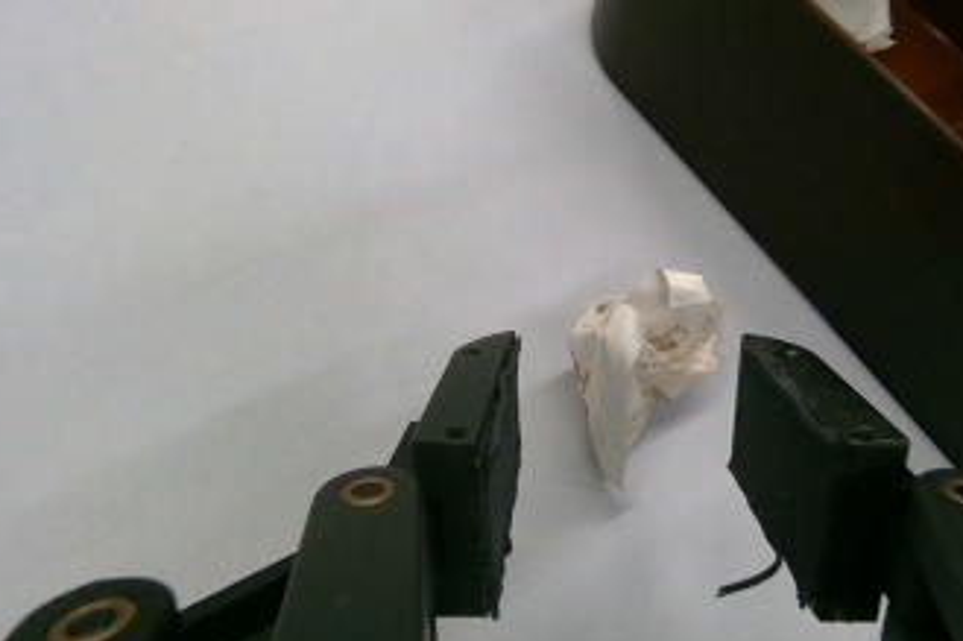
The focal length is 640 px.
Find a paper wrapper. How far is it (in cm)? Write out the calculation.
Position in the image: (645, 335)
Opposite edges: (588, 416), (700, 276)
Size in the image = √((700 − 588)² + (416 − 276)²) = 179 px
Physical size ≈ 3.8 cm
Distance = focal length × physical size / size in the image = 640 × 3.8 / 179 = 13.6 cm
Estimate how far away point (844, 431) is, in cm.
7.2
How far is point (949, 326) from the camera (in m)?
0.141
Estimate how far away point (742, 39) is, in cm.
15.1
